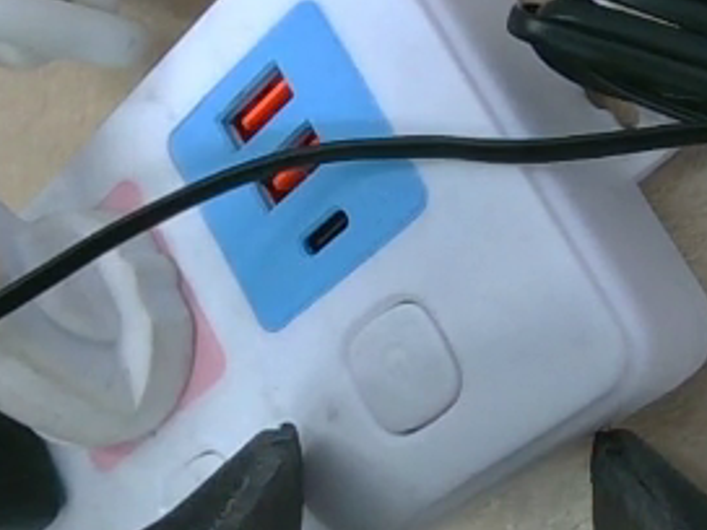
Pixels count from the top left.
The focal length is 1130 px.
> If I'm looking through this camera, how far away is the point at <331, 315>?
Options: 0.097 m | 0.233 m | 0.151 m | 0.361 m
0.151 m
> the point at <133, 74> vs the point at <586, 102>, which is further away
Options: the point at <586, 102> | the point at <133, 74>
the point at <133, 74>
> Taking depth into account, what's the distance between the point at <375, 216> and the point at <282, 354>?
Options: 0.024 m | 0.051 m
0.024 m
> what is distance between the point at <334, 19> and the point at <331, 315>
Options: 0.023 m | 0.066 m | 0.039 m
0.039 m
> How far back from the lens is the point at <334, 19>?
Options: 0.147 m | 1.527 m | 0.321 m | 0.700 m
0.147 m
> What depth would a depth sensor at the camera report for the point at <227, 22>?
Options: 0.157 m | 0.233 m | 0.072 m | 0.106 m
0.157 m
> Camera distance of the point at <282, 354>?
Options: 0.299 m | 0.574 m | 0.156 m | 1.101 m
0.156 m
